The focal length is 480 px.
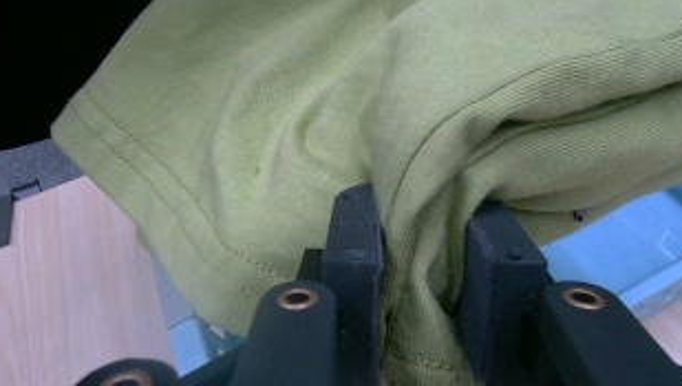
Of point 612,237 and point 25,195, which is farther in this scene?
point 25,195

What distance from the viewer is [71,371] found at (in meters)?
0.254

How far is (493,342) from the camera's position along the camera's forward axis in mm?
75

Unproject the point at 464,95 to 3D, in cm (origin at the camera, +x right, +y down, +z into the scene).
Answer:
(2.2, -1.7, 8.5)

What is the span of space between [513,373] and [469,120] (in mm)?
43

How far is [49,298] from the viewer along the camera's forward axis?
11.22 inches

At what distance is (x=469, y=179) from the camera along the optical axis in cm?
8.8

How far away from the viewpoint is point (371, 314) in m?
0.078

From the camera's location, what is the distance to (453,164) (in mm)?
85

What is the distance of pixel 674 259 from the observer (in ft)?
0.788

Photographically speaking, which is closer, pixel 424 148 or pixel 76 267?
pixel 424 148

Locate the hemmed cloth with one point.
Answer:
[433,71]

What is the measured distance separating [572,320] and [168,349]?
0.767 feet

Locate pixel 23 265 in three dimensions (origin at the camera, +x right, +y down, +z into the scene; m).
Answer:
(-0.194, 0.045, 0.304)

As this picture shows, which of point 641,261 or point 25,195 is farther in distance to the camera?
point 25,195

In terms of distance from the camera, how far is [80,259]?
0.301 meters
